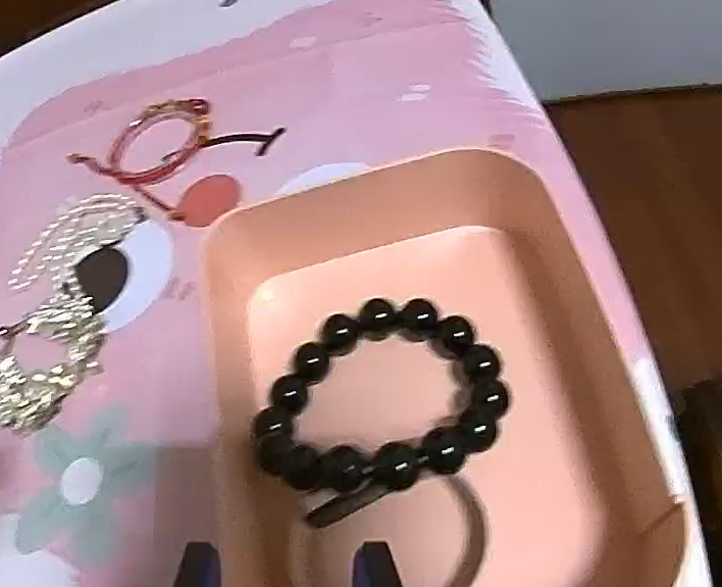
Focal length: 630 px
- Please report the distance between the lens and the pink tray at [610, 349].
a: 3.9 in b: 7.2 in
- b
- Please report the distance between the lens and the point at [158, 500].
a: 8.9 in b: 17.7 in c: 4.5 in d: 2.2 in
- a
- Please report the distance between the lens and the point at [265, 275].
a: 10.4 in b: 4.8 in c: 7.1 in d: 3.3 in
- a
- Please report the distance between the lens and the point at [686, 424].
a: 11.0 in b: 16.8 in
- b
